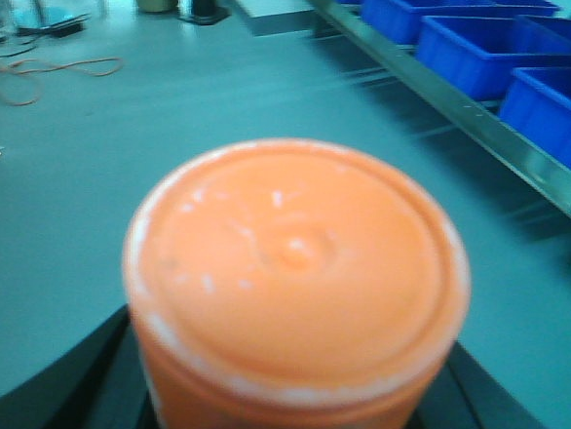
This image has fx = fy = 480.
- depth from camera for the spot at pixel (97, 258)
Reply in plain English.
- The depth is 1.5 m.
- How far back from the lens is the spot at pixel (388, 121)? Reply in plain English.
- Roughly 2.1 m.
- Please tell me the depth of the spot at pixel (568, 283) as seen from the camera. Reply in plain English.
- 1.5 m or so.
